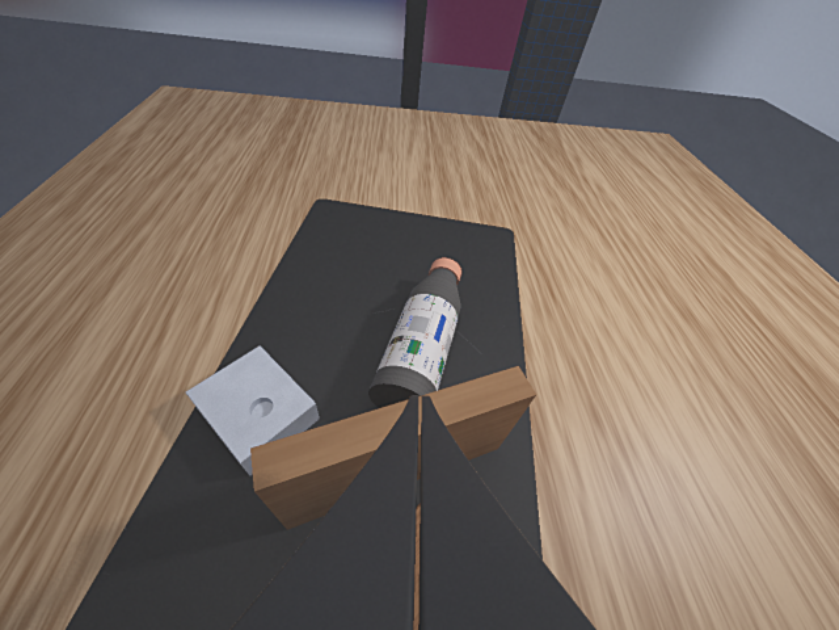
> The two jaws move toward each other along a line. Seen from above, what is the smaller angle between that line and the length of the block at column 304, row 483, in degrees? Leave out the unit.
22
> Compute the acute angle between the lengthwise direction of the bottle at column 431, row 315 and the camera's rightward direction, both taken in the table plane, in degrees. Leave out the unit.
74
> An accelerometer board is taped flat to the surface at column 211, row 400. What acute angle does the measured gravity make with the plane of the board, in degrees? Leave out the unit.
90
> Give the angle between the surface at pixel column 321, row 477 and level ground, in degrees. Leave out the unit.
90
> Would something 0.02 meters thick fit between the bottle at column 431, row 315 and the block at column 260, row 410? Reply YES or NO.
YES
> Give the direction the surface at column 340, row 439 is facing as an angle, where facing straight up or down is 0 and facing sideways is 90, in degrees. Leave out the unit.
0
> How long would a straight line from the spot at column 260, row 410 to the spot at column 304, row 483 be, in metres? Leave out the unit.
0.09
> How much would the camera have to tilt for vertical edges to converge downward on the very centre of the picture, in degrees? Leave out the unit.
41
